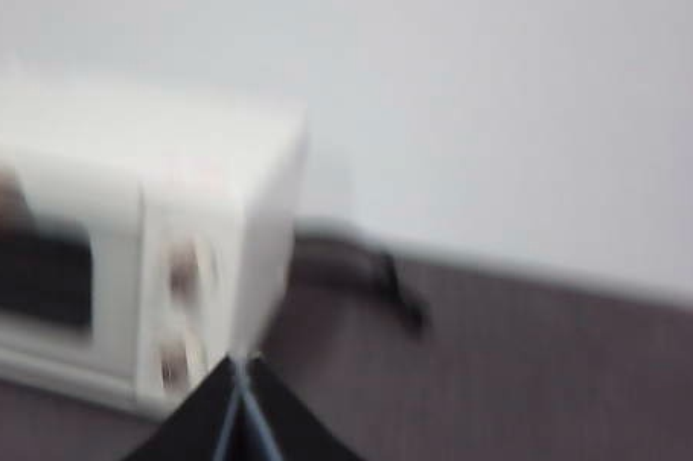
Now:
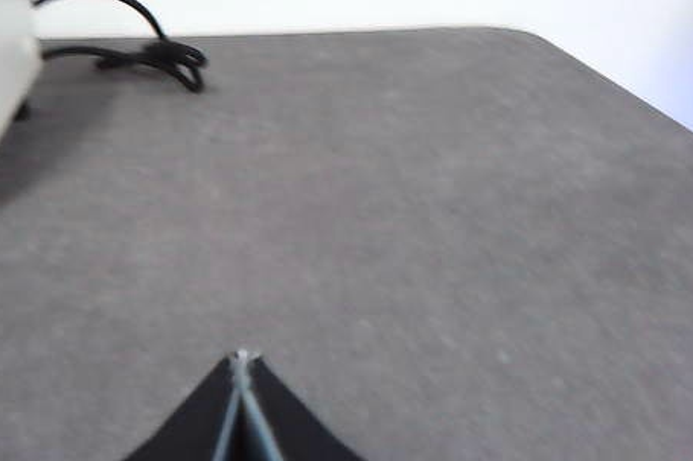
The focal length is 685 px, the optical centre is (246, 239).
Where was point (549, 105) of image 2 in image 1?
out of view
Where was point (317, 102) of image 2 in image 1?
[533, 383]
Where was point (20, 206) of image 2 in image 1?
hidden
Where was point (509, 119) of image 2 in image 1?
out of view
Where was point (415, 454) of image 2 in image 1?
out of view
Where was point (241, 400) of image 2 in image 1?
on the gripper
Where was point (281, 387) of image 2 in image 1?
on the gripper
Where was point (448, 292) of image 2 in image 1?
out of view
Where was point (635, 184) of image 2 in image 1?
out of view
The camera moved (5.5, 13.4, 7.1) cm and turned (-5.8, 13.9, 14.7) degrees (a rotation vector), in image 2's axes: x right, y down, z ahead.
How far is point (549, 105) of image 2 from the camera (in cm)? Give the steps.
In image 1: out of view, so can't triangulate
Depth ≈ 59.5 cm
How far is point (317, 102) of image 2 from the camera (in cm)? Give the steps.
In image 1: (533, 383)
Lens distortion: small
Corrected for the turn = (533, 383) rotated by (5.8, -13.9, -14.7) degrees = (368, 254)
Parallax in y = 254 - 102 = 152 px
Pixels from centre = 254 - 239 = 15 px
Depth = (focal length · move down - pixels from centre · move ahead) / parallax = (685 · 13.4 - 15 · 7.1) / 152 = (9179 - 106.5) / 152 = 9072.5 / 152 = 59.7 cm
